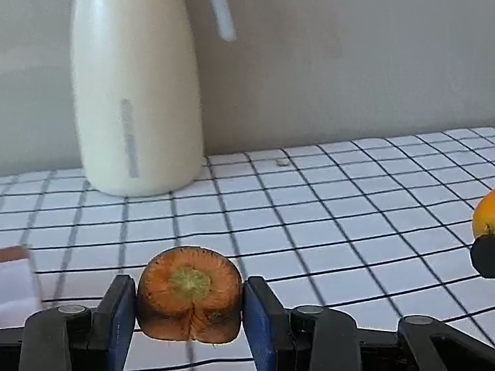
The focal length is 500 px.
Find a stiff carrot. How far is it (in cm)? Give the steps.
Location: (189, 303)
Edge pixels: (186, 341), (193, 246)
Apparent span = sqrt((193 - 186)^2 + (341 - 246)^2) = 95 px
True span: about 3.0 cm
Depth = focal length * true span / apparent span = 500 * 3.0 / 95 = 15.8 cm
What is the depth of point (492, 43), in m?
0.617
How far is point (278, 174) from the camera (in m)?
0.553
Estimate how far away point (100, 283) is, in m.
0.380
